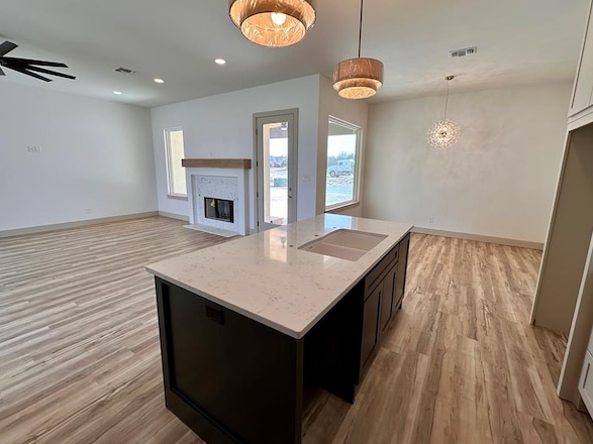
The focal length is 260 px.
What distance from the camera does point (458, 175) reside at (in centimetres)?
491

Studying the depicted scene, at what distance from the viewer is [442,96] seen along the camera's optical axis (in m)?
4.80

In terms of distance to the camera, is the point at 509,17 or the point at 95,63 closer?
the point at 509,17

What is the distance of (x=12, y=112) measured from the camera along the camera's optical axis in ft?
15.6

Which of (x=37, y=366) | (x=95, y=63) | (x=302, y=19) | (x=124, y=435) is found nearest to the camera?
(x=302, y=19)

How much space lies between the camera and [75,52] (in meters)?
3.36

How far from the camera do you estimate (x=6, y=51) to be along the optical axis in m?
2.82

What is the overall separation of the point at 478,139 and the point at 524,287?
278cm

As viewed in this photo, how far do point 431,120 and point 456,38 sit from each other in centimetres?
245

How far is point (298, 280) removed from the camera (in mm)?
1307

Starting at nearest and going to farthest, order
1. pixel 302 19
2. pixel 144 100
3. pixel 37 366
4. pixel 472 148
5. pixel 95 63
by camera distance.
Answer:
pixel 302 19, pixel 37 366, pixel 95 63, pixel 472 148, pixel 144 100

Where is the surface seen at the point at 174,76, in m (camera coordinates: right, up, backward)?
(-1.94, 2.33, -4.14)

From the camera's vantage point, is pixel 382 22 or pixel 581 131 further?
pixel 382 22

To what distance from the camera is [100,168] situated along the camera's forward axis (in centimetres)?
600

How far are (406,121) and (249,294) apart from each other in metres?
5.33

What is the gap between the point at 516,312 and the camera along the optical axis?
102 inches

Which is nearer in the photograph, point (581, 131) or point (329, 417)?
point (329, 417)

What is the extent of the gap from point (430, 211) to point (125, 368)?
17.7 ft

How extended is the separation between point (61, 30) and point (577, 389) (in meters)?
5.34

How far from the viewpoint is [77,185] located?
5717 millimetres

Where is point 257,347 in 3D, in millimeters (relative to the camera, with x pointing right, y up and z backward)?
(-163, -523, -1115)

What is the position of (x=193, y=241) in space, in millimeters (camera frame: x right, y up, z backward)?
(-1887, -349, -4865)

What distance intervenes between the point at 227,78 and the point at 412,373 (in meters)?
4.51
